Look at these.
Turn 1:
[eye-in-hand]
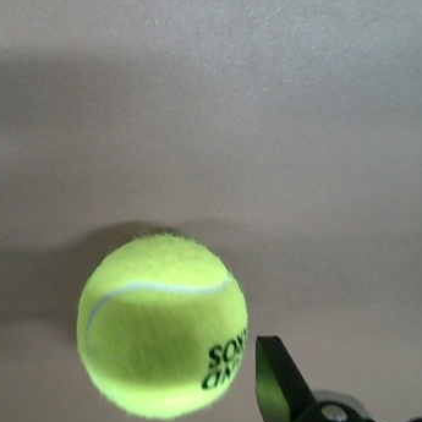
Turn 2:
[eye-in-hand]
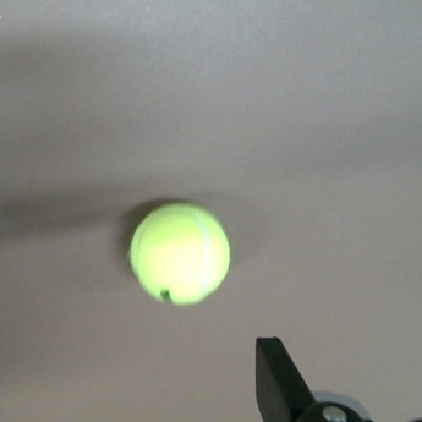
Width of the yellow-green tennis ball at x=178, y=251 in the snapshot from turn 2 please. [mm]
65 millimetres
